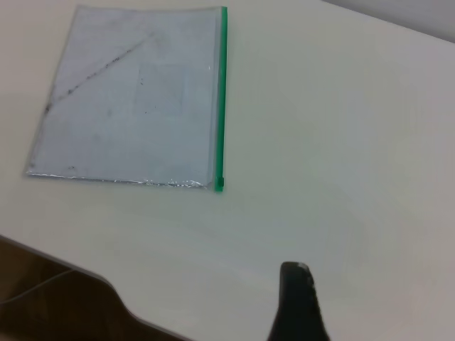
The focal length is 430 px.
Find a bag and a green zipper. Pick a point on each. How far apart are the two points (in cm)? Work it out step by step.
Bag: pixel (134, 99), depth ≈ 59.2 cm
Green zipper: pixel (222, 92), depth ≈ 61.2 cm
Gap in the image plane ≈ 12.0 cm
Depth gap = 61.2 - 59.2 = 2.0 cm
Straight-line distance = √(gap in the image plane² + depth gap²) = √(12.0² + 2.0²) = 12.2 cm
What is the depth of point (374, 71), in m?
0.660
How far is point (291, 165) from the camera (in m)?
0.558
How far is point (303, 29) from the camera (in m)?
0.695
